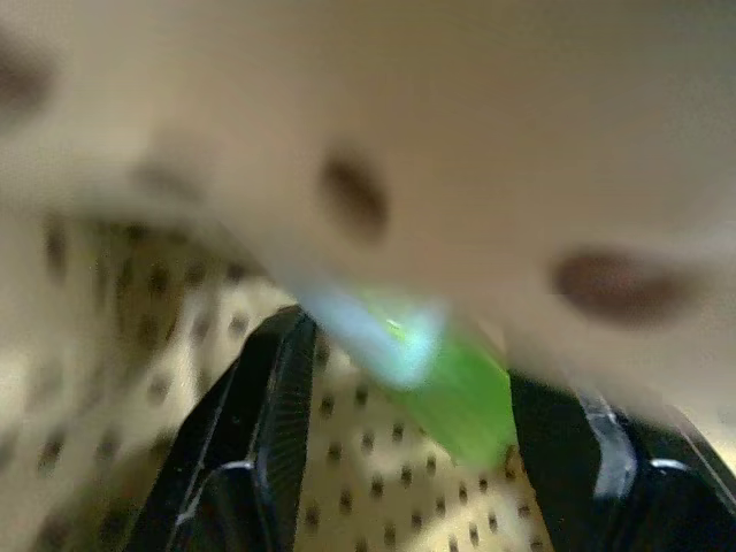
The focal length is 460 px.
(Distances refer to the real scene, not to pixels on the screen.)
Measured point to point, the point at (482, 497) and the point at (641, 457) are 3.6 in apart.
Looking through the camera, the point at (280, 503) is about 2.6 in away.
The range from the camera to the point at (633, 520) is 2.4 in.
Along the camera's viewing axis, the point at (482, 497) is 5.6 in out.
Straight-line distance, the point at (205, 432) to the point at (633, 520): 2.4 in.
